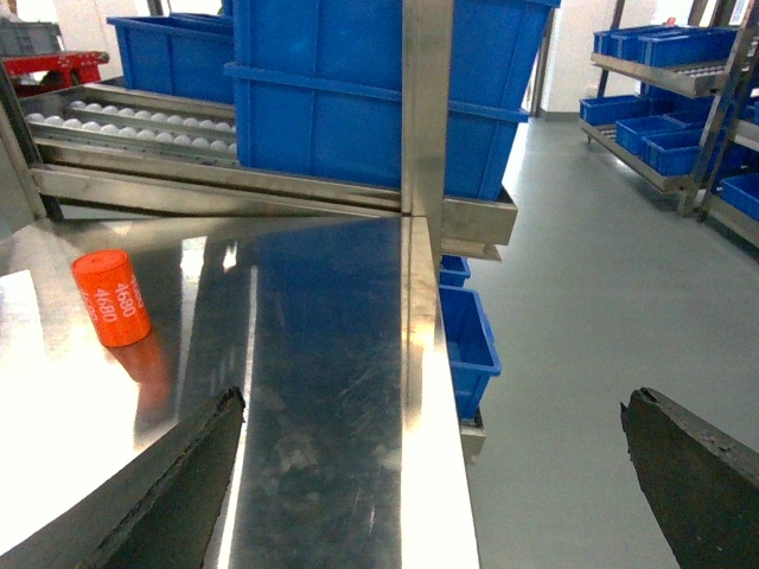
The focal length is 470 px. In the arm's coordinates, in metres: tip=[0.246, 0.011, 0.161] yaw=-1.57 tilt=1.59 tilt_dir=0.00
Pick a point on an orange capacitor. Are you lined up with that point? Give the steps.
Orange capacitor: at (103, 273)
Where the gripper would land if it went straight down: below the image
Error right in the image ≈ -0.268 m
Error up in the image ≈ 0.297 m
Image right, in the arm's axes = (cos(yaw), sin(yaw)) = (cos(-1.57), sin(-1.57)) = (0.001, -1.000)
Image up, in the arm's axes = (-sin(yaw), cos(yaw)) = (1.000, 0.001)
Move = error right × image right + error up × image up = -0.268 × (0.001, -1.000) + 0.297 × (1.000, 0.001) = (0.297, 0.268) m
Goal = tip + move = (0.246, 0.011) + (0.297, 0.268) = (0.543, 0.279) m
Length of the move = √(0.297² + 0.268²) = 0.400 m
Lined up (within 0.02 m)? 0.400 ≥ 0.02, so no
